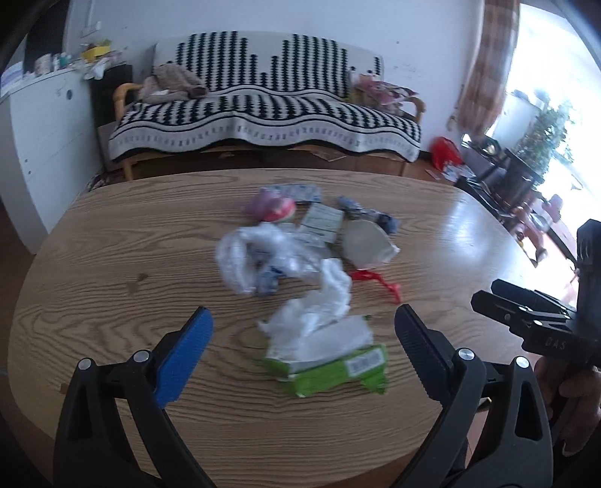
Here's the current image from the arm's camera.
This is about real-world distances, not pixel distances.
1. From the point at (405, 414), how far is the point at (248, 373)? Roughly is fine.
Around 0.17 meters
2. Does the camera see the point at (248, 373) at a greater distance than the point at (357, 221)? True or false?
False
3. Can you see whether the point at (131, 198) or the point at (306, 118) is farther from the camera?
The point at (306, 118)
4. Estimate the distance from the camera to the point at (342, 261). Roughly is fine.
Around 0.32 meters
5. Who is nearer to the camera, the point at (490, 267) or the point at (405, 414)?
The point at (405, 414)
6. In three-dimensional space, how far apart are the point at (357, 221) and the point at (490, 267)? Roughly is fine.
Around 0.33 meters
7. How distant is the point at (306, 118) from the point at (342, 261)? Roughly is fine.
Around 0.85 meters
